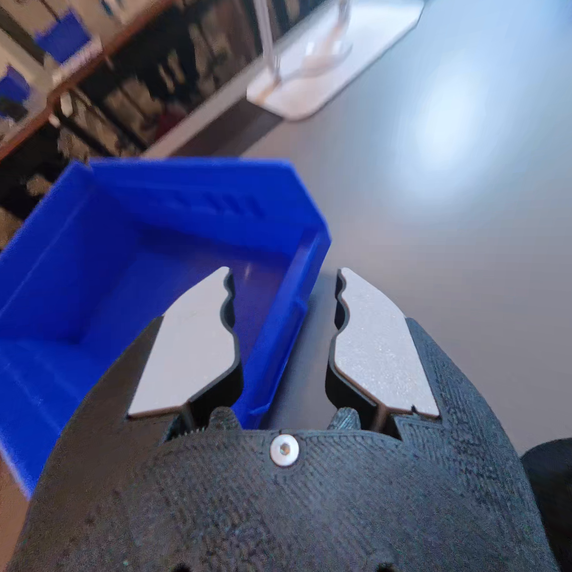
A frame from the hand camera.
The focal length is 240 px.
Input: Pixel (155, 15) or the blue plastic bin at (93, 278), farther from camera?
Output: pixel (155, 15)
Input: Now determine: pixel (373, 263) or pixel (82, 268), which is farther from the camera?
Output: pixel (82, 268)
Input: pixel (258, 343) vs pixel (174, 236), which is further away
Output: pixel (174, 236)
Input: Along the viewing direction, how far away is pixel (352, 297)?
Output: approx. 4.0 inches
